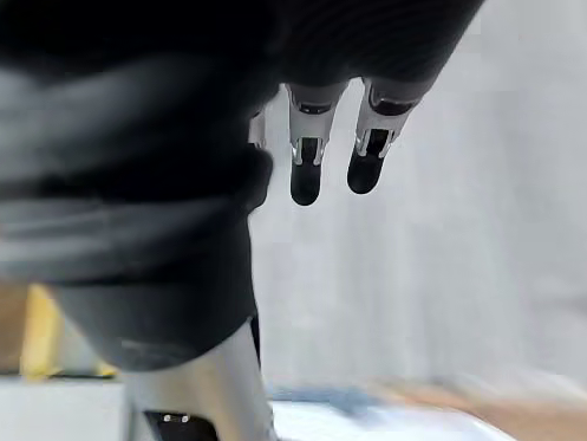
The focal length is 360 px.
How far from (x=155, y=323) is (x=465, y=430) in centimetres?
24.8

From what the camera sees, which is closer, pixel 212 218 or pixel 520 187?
pixel 212 218

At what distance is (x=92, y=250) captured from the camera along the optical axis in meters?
0.06

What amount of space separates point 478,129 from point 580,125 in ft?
0.55

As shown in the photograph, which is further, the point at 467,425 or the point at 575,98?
the point at 575,98

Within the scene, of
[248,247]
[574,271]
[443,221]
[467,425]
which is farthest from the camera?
[443,221]

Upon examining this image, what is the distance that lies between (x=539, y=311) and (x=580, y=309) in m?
0.05

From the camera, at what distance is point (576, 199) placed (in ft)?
1.81

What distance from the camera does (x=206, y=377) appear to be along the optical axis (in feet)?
0.29

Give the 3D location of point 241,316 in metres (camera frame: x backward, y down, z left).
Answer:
(-0.092, 0.025, 0.014)

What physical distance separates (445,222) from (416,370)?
0.29m

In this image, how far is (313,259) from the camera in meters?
1.04

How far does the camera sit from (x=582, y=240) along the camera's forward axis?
0.53 m

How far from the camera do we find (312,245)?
3.483ft

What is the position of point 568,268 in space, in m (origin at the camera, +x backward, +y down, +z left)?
(-0.531, 0.071, -0.399)

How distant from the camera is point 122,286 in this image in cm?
6.9

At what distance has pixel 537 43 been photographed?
675 mm

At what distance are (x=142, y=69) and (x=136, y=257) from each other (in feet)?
0.10

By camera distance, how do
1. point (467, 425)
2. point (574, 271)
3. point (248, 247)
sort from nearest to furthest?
point (248, 247) → point (467, 425) → point (574, 271)

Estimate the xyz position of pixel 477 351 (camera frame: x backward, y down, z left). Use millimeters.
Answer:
(-597, 220, -309)

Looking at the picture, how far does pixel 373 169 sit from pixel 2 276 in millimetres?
178

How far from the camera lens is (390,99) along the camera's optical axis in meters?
0.13

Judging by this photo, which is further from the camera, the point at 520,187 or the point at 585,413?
the point at 520,187
